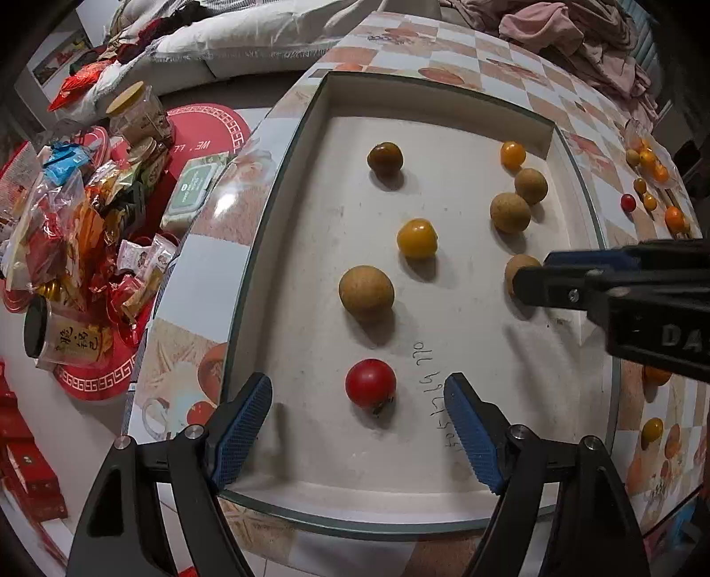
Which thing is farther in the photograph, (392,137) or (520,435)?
(392,137)

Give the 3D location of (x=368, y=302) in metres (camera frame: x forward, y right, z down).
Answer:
(0.120, 0.004, -0.001)

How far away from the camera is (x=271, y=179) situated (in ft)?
0.563

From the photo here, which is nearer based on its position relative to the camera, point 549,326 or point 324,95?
point 549,326

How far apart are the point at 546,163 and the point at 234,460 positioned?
0.299m

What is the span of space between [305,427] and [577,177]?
0.252m

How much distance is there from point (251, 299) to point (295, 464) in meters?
0.086

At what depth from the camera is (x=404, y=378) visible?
0.131m

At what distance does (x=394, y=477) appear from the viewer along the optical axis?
118 millimetres

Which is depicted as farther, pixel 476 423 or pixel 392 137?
pixel 392 137

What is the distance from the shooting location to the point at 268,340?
0.451ft

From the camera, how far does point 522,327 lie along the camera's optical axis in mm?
138

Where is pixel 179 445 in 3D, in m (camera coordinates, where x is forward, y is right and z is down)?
(0.062, -0.054, 0.043)

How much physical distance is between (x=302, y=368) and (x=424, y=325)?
66 millimetres

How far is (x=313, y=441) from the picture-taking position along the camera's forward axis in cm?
12.3

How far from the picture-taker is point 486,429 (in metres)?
0.071

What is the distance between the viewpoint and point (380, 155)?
15.0cm

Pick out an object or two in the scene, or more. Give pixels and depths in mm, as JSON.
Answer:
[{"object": "red tomato", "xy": [370, 384], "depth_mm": 111}, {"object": "white tray", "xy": [444, 444], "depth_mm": 122}]
